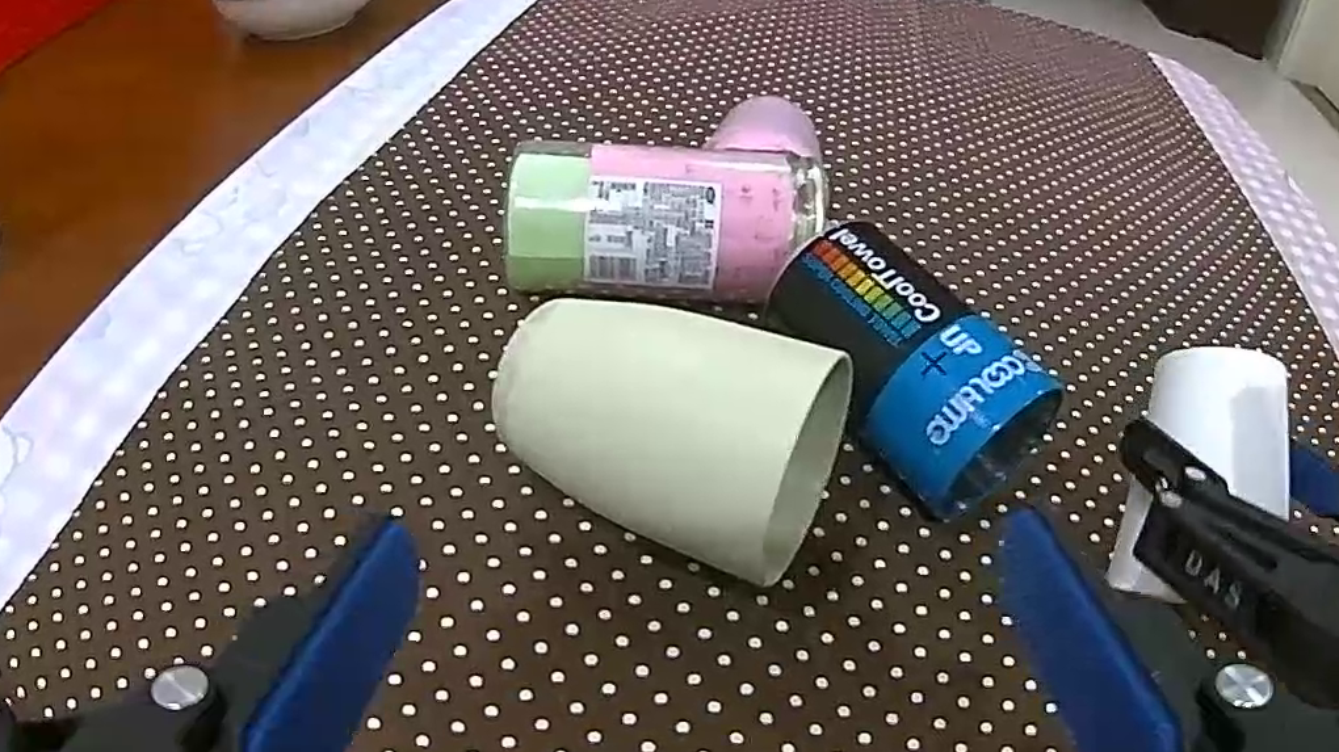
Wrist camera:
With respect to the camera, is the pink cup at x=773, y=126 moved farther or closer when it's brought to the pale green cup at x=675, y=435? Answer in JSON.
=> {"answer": "closer"}
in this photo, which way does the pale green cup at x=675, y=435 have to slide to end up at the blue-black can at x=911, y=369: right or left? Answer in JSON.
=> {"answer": "right"}
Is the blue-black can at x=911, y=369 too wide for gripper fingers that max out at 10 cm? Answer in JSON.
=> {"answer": false}
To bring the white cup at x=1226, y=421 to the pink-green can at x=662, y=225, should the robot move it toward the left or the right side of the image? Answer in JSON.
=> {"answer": "left"}
